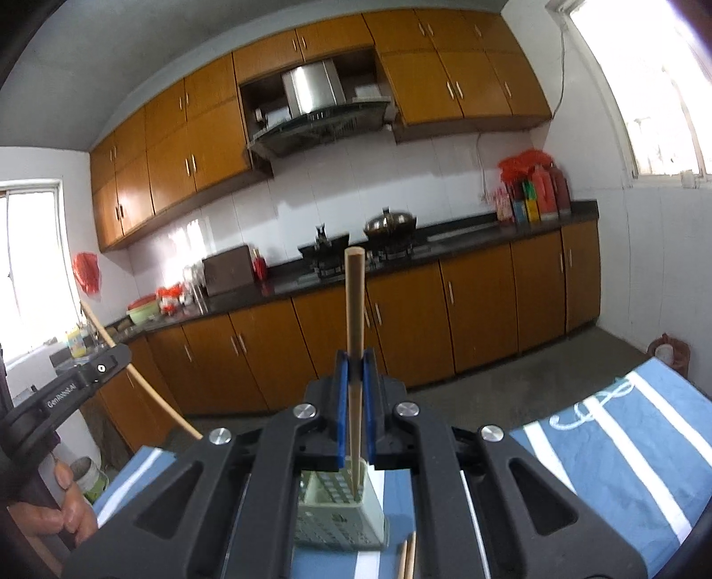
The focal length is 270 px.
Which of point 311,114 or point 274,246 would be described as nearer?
point 311,114

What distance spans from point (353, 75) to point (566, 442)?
2192 millimetres

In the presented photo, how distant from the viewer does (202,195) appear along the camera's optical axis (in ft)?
4.948

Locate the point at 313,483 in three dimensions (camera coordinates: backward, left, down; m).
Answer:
(-0.239, 0.045, 0.208)

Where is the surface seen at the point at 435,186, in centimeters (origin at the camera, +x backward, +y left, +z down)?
(-171.3, -54.6, -70.3)

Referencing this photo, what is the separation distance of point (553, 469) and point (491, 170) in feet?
6.346

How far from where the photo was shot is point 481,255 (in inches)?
49.60

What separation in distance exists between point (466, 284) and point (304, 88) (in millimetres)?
1469

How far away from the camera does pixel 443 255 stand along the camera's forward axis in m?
1.269

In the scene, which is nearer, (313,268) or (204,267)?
(313,268)

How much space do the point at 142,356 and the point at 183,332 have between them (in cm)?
40.3

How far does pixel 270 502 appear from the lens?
0.143 ft

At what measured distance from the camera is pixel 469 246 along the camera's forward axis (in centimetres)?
125.4

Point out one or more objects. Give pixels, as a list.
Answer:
- white tin (89, 479)

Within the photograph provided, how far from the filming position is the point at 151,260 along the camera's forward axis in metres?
1.904

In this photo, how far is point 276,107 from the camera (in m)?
1.587

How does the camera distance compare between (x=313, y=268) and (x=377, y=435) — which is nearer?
(x=377, y=435)

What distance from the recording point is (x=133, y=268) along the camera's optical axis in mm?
1927
